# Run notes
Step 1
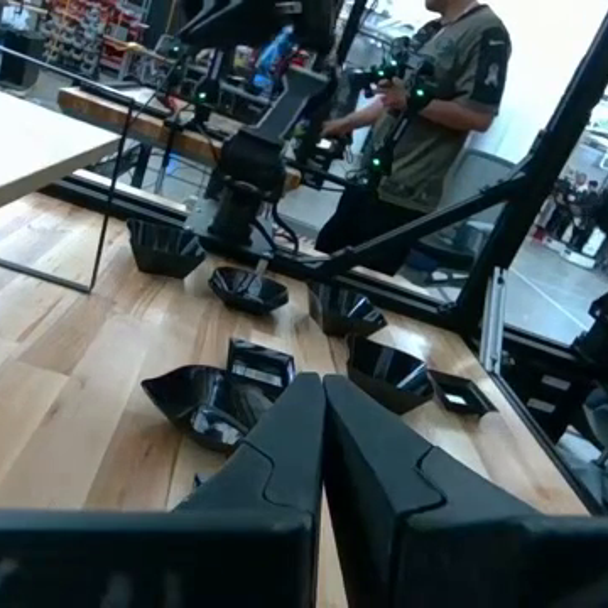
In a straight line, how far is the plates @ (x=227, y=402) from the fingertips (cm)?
29.0 centimetres

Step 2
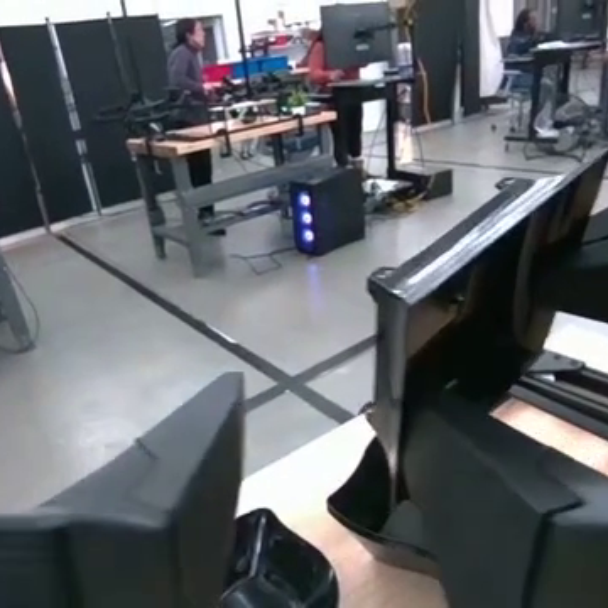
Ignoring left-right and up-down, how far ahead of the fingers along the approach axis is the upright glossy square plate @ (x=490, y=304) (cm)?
1.0 centimetres

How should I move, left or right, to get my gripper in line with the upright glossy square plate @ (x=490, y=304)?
right

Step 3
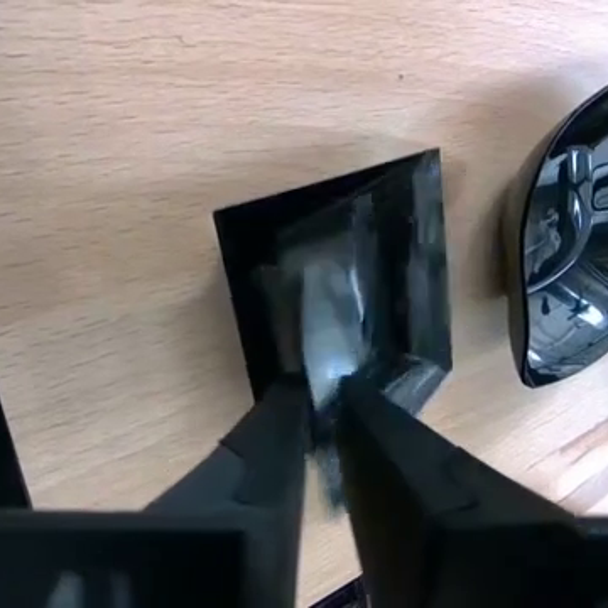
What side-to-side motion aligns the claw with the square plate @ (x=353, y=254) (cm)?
right 0.5 centimetres

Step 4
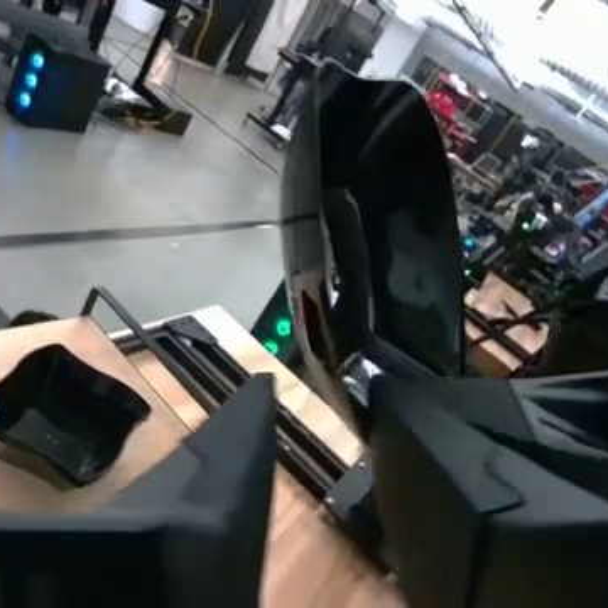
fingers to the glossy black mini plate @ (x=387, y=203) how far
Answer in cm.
5.5 centimetres

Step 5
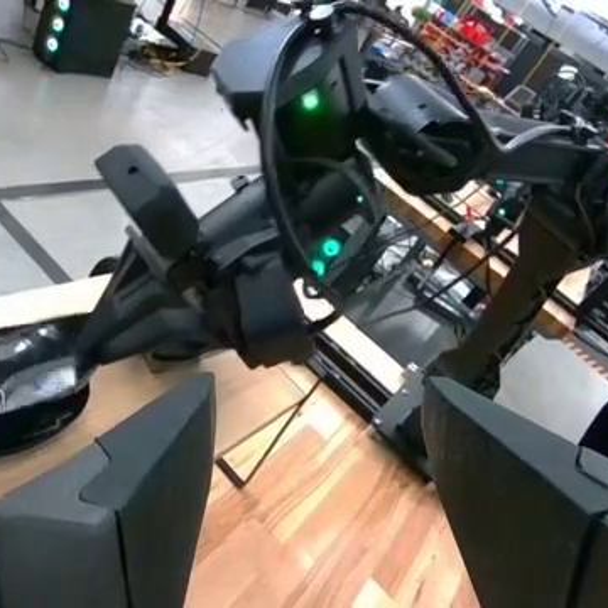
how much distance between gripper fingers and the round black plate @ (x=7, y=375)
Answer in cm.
30.4 centimetres

